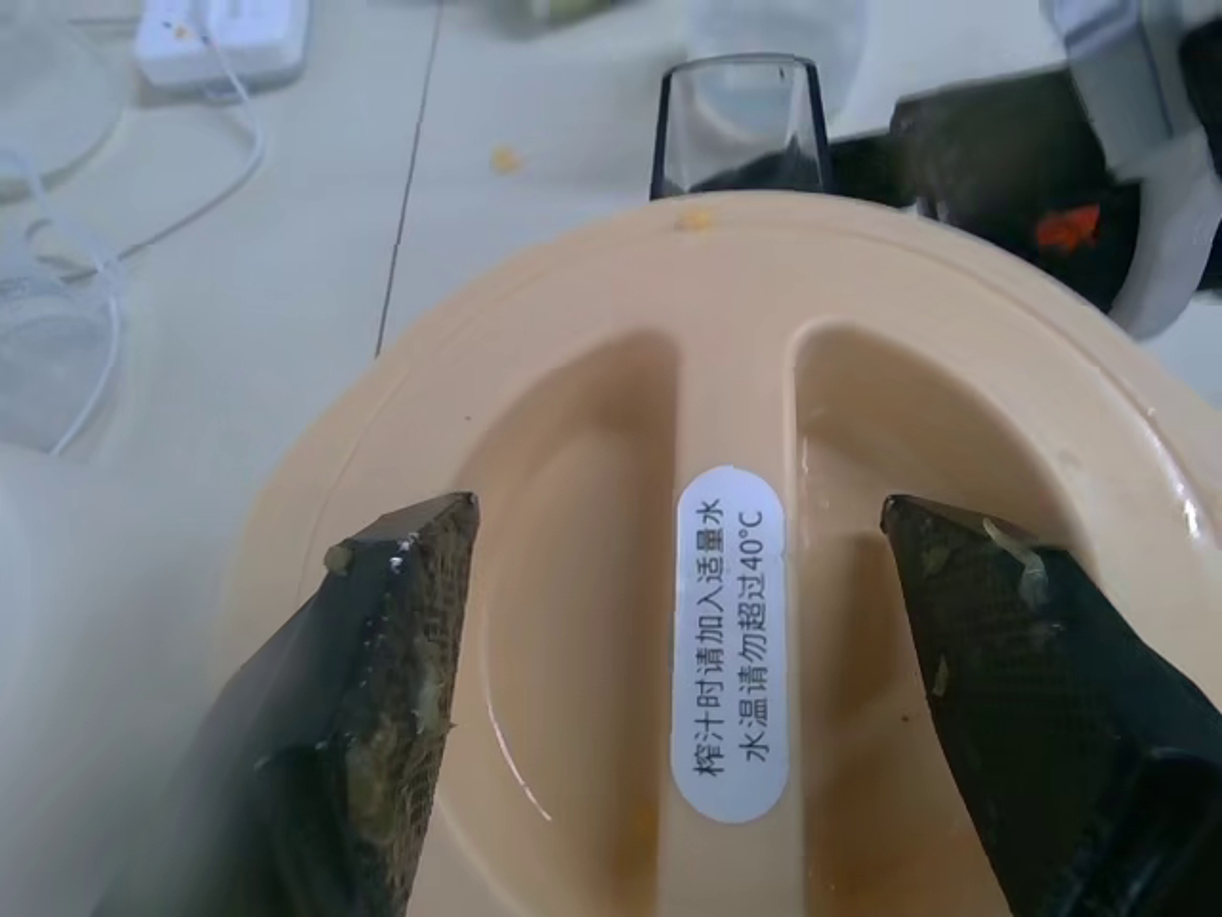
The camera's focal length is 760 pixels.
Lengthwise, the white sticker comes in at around 4.2 cm.
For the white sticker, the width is 1.3 cm.
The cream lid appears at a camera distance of 9.0 cm.
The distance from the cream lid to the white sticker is 1.0 cm.
